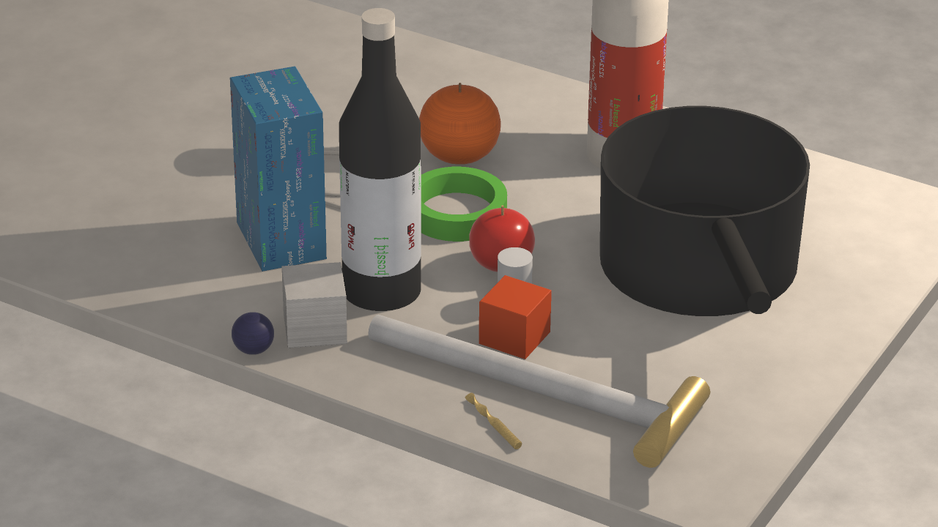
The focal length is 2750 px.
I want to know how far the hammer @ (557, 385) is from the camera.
That's 250 cm.
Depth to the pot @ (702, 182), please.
Depth: 276 cm.
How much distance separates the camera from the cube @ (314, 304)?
It's roughly 255 cm from the lens.
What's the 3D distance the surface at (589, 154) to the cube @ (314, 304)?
That's roughly 42 cm.
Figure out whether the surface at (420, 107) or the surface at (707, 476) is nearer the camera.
The closer one is the surface at (707, 476).
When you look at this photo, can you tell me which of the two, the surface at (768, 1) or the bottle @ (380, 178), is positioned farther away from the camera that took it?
My answer is the surface at (768, 1).
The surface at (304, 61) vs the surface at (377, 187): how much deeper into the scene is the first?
Something like 46 cm.
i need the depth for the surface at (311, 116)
Depth: 260 cm.
